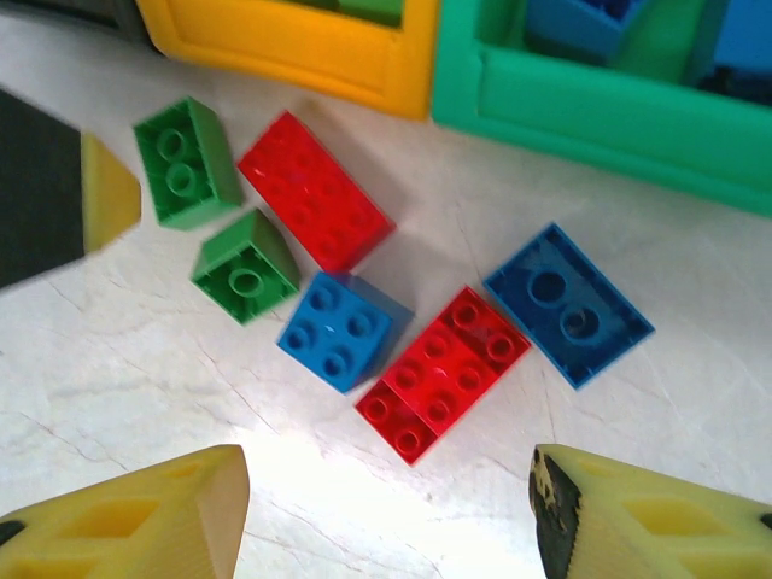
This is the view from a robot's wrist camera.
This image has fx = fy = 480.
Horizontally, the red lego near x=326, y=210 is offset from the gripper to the left.
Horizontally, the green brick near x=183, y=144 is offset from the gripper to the left.
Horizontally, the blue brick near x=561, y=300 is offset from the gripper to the right.
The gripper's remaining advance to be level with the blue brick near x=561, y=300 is 7 cm.
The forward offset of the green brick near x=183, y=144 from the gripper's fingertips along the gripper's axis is 14 cm.
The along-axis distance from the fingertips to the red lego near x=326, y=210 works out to 11 cm.
